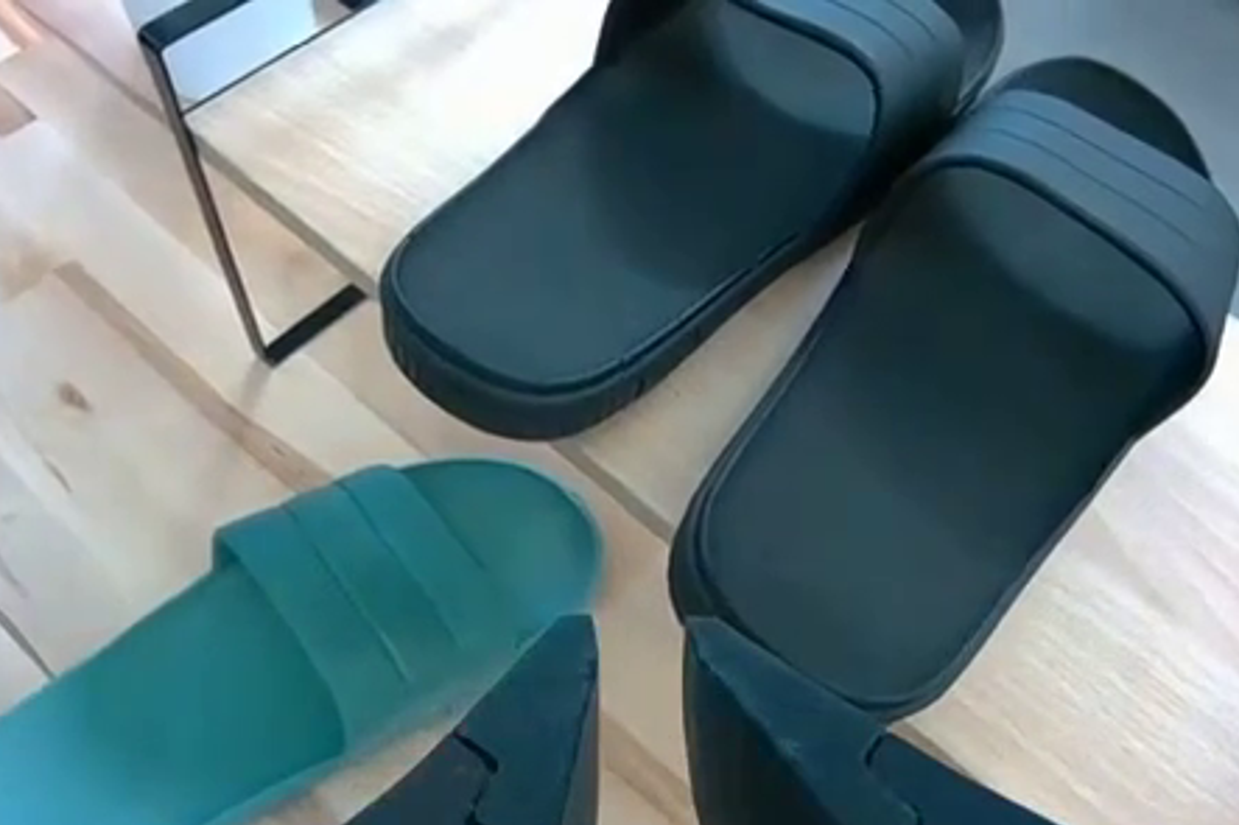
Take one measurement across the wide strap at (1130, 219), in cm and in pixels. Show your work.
Physical size ≈ 8.4 cm
Endpoints: (969, 120), (1236, 284)
Size in pixels = √((1236 - 969)² + (284 - 120)²) = 313 px
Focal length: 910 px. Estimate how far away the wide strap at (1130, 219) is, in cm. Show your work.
Distance = focal length × physical size / size in pixels = 910 × 8.4 / 313 = 24.4 cm
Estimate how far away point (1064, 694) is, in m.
0.243
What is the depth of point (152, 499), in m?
0.404
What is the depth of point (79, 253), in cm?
46.1
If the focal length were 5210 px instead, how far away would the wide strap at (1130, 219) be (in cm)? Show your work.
Distance = focal length × physical size / size in pixels = 5210 × 8.4 / 313 = 139.8 cm
